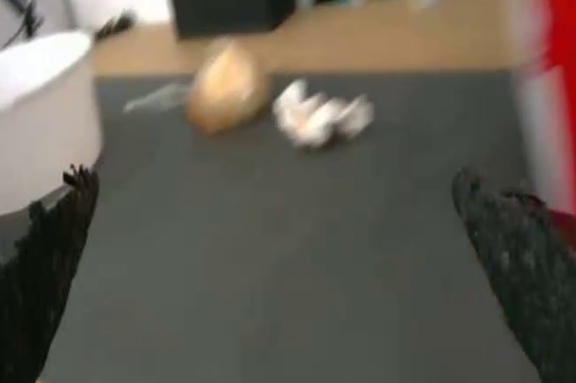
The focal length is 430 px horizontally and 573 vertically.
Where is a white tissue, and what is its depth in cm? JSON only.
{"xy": [310, 121], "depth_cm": 40.2}
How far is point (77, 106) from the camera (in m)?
0.42
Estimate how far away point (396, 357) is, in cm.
23.3
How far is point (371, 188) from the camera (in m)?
0.35
